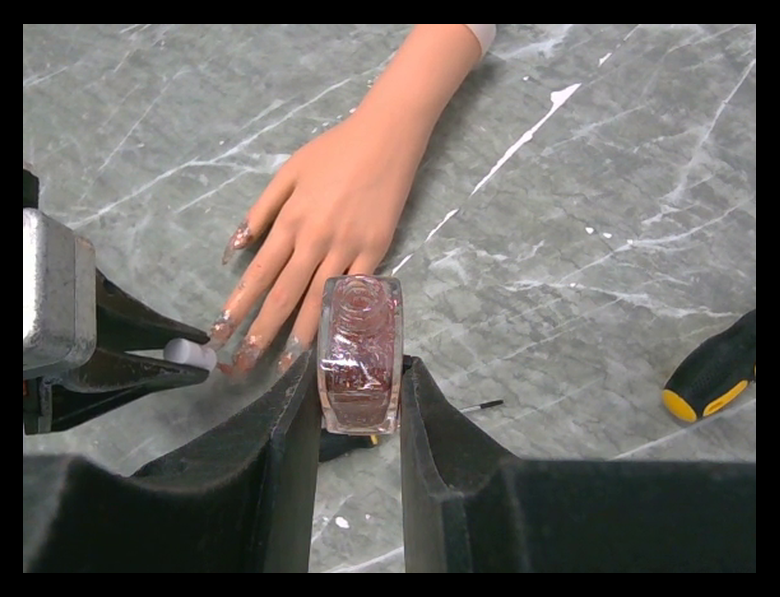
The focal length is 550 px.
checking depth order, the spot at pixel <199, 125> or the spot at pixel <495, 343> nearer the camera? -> spot at pixel <495, 343>
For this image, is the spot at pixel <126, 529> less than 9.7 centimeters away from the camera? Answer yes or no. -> yes
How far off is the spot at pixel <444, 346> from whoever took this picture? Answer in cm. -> 33.3
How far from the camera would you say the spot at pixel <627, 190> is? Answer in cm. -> 33.7
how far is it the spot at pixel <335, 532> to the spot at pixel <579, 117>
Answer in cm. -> 29.5
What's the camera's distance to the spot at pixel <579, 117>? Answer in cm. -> 35.1
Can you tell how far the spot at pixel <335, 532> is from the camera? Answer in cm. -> 32.1
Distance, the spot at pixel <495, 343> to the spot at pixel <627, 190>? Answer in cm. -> 12.4
